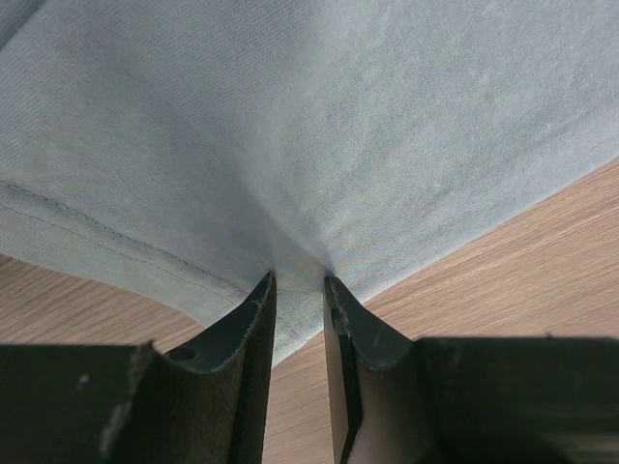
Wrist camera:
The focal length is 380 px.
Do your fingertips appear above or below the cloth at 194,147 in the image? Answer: Below.
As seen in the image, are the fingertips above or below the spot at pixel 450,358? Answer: Above.
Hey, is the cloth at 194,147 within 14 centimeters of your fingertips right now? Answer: Yep.
